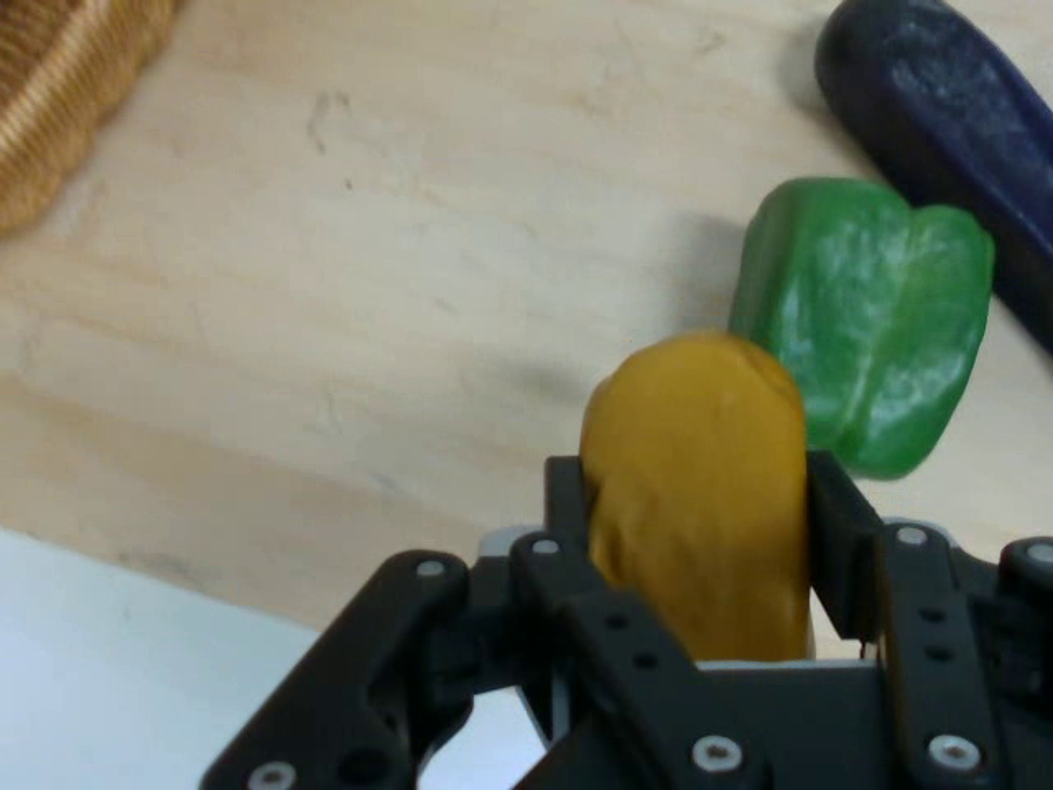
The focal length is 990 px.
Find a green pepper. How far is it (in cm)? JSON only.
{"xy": [864, 321], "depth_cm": 26.5}
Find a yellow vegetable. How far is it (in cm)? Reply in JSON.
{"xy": [700, 484], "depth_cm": 17.6}
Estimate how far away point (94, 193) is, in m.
0.33
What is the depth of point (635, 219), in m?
0.33
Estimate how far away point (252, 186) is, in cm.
33.0
